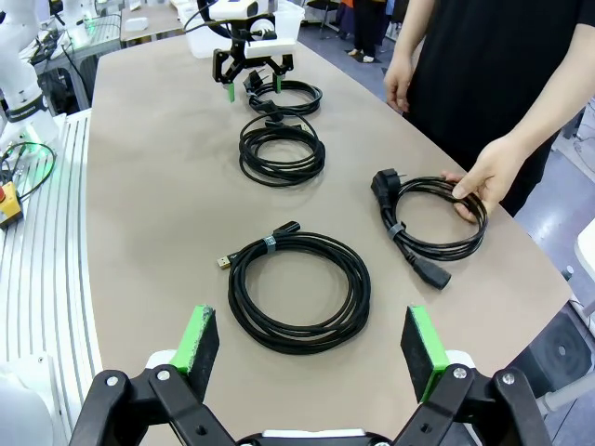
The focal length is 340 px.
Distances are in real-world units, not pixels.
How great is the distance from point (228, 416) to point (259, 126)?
466 millimetres

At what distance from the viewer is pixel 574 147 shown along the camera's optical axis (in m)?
2.540

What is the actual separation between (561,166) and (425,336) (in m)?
3.159

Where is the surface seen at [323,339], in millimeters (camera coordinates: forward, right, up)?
(318, 24, -106)

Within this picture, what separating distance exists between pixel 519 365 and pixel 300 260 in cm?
87.9

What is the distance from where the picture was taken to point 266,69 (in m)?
0.750

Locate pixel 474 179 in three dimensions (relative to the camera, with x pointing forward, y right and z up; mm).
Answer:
(424, 246, 72)

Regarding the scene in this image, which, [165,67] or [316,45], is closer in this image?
[165,67]

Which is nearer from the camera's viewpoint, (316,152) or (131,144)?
(316,152)

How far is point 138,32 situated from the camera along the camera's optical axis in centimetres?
152.5

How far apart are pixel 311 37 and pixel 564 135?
3085 millimetres

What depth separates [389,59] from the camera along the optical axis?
3247mm

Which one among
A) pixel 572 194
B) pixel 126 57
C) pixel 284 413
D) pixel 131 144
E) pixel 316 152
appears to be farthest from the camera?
pixel 572 194

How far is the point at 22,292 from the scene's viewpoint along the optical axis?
1.563 ft

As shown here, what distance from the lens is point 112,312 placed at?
0.330 meters

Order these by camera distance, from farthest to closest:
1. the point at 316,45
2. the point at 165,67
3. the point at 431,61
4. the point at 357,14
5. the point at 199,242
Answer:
the point at 316,45 > the point at 357,14 > the point at 165,67 > the point at 431,61 > the point at 199,242

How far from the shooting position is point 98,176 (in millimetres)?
476

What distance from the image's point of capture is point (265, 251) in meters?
0.388

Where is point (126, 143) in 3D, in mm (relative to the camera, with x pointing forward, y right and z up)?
(532, -306, 156)

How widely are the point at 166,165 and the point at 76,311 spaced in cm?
29.3

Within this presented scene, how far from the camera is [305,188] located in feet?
1.564

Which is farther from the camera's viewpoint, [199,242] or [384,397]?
[199,242]

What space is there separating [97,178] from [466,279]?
1.840 ft
